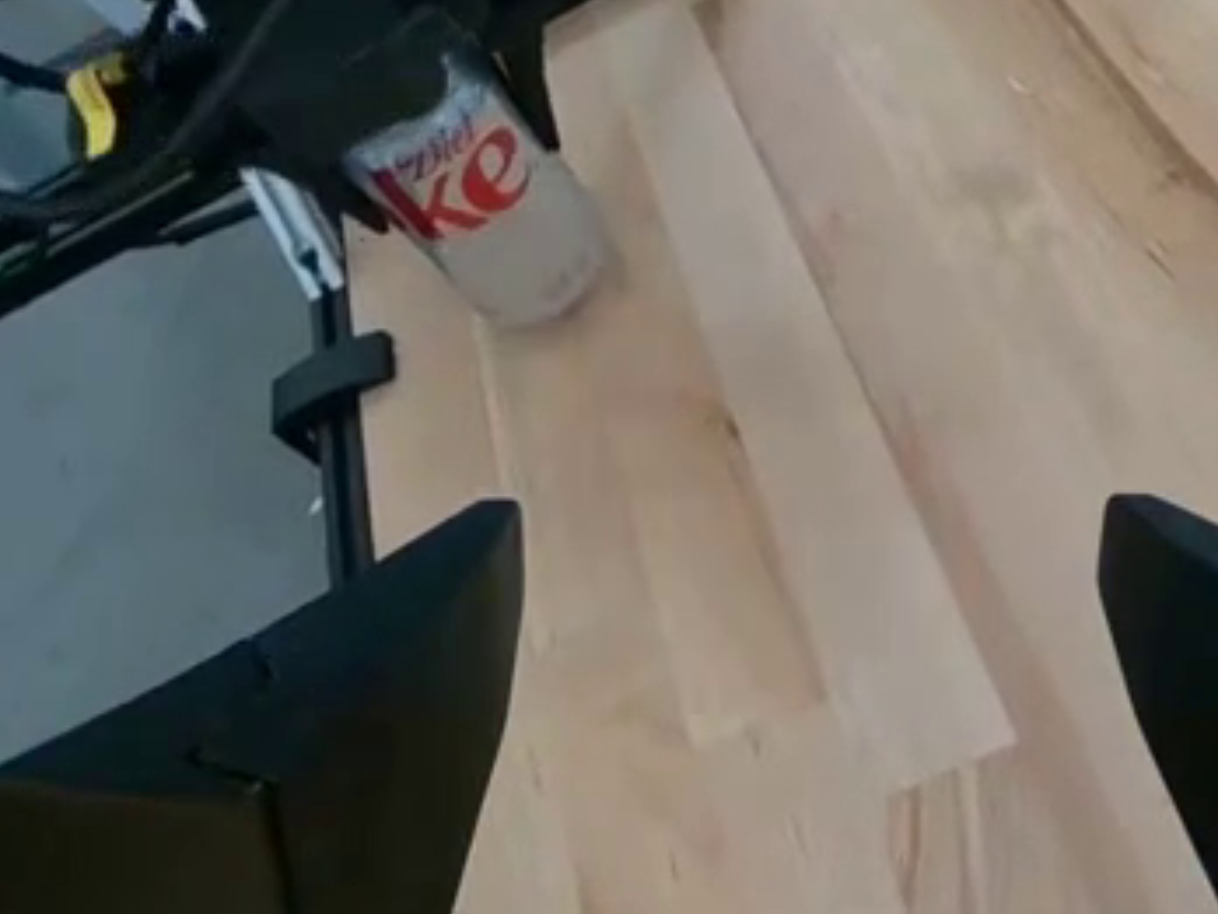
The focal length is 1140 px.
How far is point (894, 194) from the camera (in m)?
0.435
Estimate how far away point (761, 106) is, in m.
0.487
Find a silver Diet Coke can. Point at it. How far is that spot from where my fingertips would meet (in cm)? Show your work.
Where the fingertips would meet: at (829, 539), depth ≈ 10.9 cm
Silver Diet Coke can: at (467, 201), depth ≈ 39.6 cm
Ahead = object depth - fingertip depth = 39.6 - 10.9 = 28.7 cm
Right of the fingertips ≈ -9.8 cm
Down from the fingertips ≈ -6.9 cm
Distance = √(ahead² + right² + down²) = √(28.7² + (-9.8)² + (-6.9)²) = 31.1 cm
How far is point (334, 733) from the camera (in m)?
0.065
